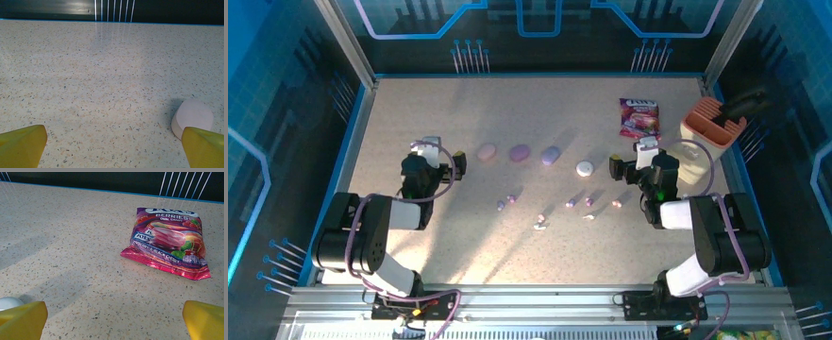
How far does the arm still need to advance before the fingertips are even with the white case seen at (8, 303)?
1.8 inches
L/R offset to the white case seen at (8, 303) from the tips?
left 4.7 inches
